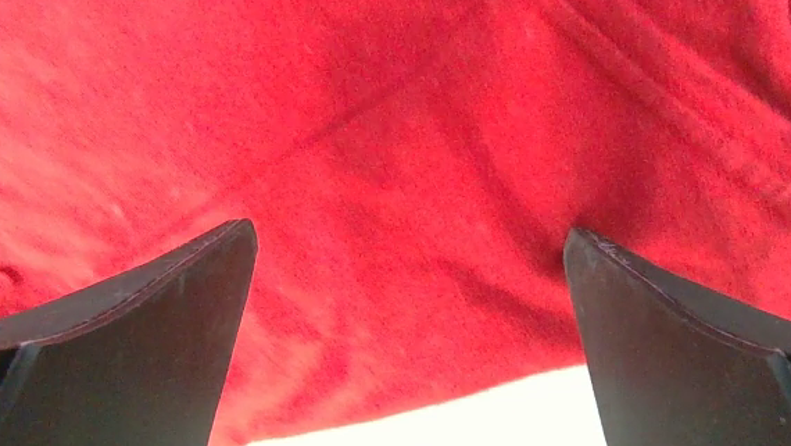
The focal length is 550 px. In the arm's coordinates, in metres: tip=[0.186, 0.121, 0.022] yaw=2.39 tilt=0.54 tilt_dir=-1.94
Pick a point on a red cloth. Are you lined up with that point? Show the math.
Red cloth: at (422, 57)
Going straight down, the gripper lands at: (416, 222)
Error right in the image ≈ 0.002 m
Error up in the image ≈ 0.048 m
Image right, in the arm's axes = (cos(yaw), sin(yaw)) = (cos(2.39), sin(2.39)) = (-0.731, 0.683)
Image up, in the arm's axes = (-sin(yaw), cos(yaw)) = (-0.683, -0.731)
Move = error right × image right + error up × image up = 0.002 × (-0.731, 0.683) + 0.048 × (-0.683, -0.731) = (-0.034, -0.034) m
New position = tip + move = (0.186, 0.121) + (-0.034, -0.034) = (0.152, 0.087) m
Distance to move = √((-0.034)² + (-0.034)²) = 0.048 m
Lined up (within 0.02 m)? 0.048 ≥ 0.02, so no
